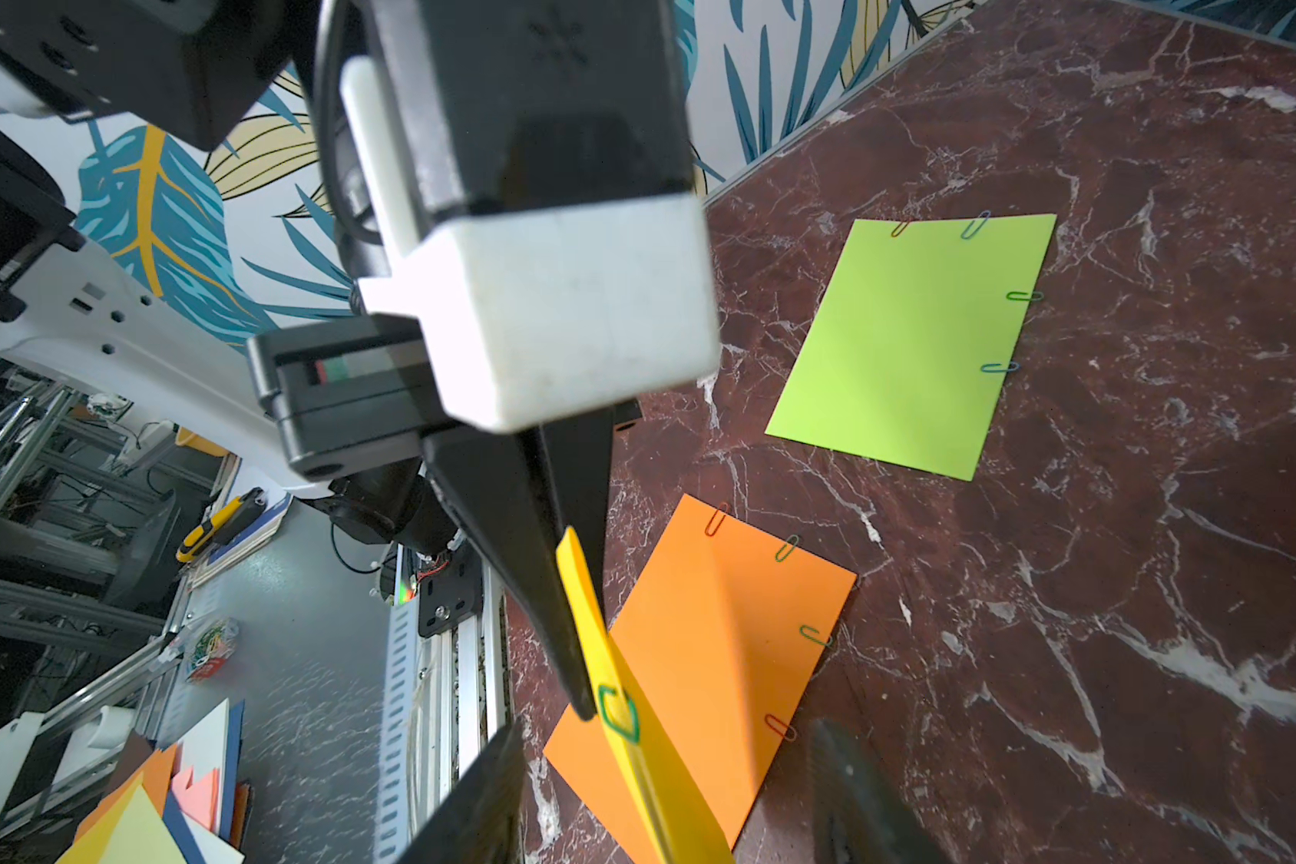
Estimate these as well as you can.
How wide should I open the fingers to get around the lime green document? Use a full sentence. The width of the lime green document is 5.9 inches.
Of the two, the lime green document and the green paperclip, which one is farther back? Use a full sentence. Comparing the lime green document with the green paperclip, the object at greater depth is the lime green document.
